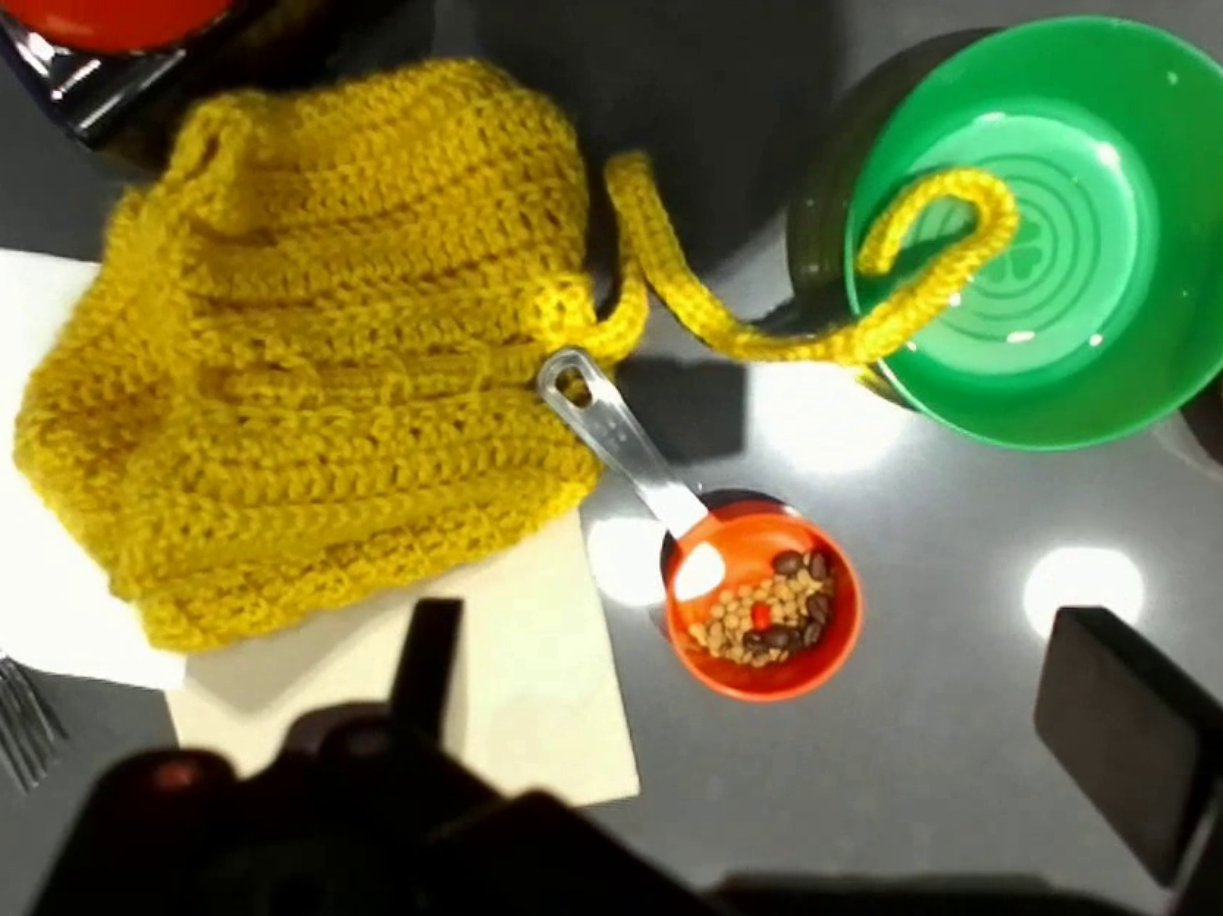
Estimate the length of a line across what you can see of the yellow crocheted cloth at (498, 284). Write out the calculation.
Actual span ≈ 14.4 cm
Endpoints: (425, 65), (572, 506)
Span in pixels = √((572 - 425)² + (506 - 65)²) = 465 px
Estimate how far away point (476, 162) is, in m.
0.324
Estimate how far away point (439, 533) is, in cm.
36.3
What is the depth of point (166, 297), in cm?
29.0
